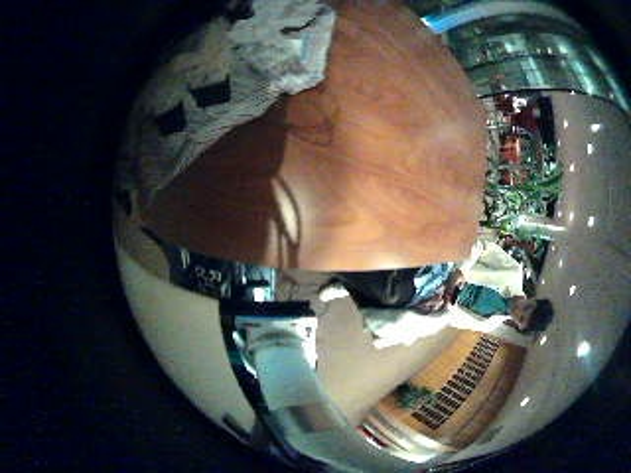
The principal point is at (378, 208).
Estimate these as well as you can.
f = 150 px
Question: What's the distance from my viewpoint to the spot at pixel (495, 316)?
A. 90.6 cm
B. 56.8 cm
Answer: B

Question: I need to know if the spot at pixel (452, 259) is closer than 52 cm to the camera.
A. Yes
B. No
Answer: A

Question: In terms of depth, which comes first from the camera: the spot at pixel (434, 308) or the spot at pixel (249, 190)?
A. the spot at pixel (434, 308)
B. the spot at pixel (249, 190)
Answer: B

Question: Check which of the spot at pixel (434, 152) and the spot at pixel (462, 209) is farther from the camera.
A. the spot at pixel (462, 209)
B. the spot at pixel (434, 152)
Answer: A

